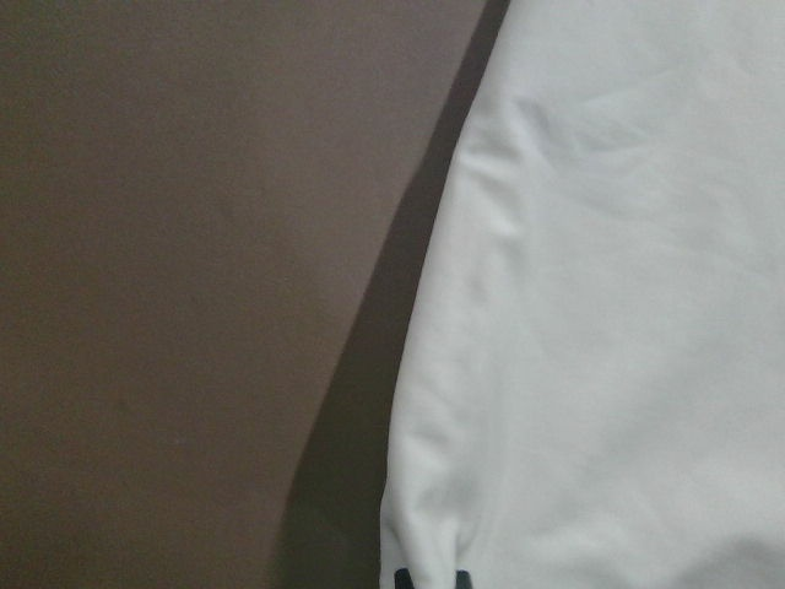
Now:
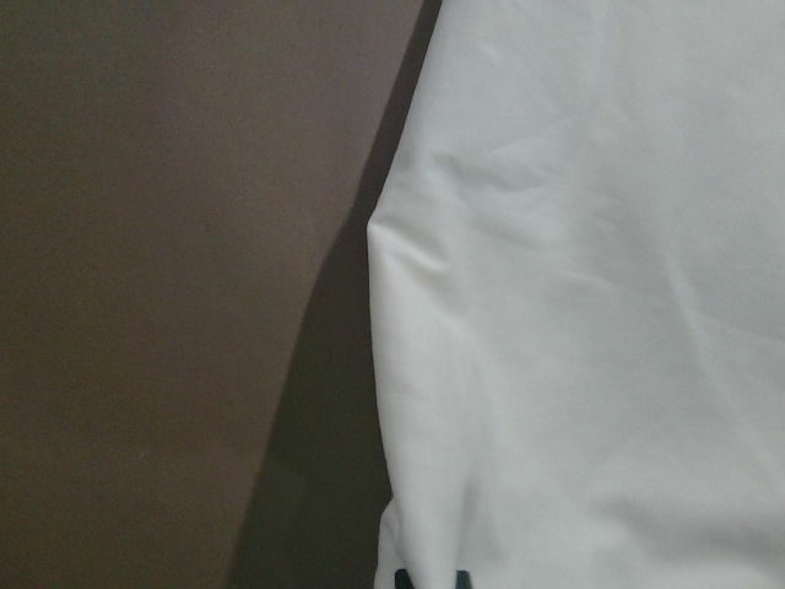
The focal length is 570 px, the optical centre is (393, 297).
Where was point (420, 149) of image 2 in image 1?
[501, 94]
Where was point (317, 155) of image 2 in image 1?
[384, 97]
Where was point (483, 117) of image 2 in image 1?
[576, 62]
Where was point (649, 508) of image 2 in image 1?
[742, 524]
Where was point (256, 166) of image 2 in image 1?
[317, 106]
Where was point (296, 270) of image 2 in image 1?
[353, 225]
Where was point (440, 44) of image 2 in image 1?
out of view
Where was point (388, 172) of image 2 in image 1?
[463, 121]
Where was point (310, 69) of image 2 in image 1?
[383, 1]
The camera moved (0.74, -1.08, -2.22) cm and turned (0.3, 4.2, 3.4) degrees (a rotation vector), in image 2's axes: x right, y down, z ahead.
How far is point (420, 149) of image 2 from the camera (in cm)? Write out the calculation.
Match in image 1: (501, 94)
Lens distortion: small
Without the rotation = (501, 94) rotated by (-0.3, -4.2, -3.4) degrees = (446, 95)
Parallax in y = 95 - 149 = -54 px
Pixels from centre = 95 - 297 = -202 px
Depth = (focal length * move down - pixels from centre * move ahead) / parallax = (570 * (-1.08) - (-202) * (-2.22)) / (-54) = (-615.6 - 448.44) / (-54) = -1064.04 / (-54) = 19.7 cm
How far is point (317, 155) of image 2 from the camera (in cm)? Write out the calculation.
Match in image 1: (384, 97)
Lens distortion: small
Without the rotation = (384, 97) rotated by (-0.3, -4.2, -3.4) degrees = (330, 102)
Parallax in y = 102 - 155 = -53 px
Pixels from centre = 102 - 297 = -195 px
Depth = (focal length * move down - pixels from centre * move ahead) / parallax = (570 * (-1.08) - (-195) * (-2.22)) / (-53) = (-615.6 - 432.9) / (-53) = -1048.5 / (-53) = 19.8 cm
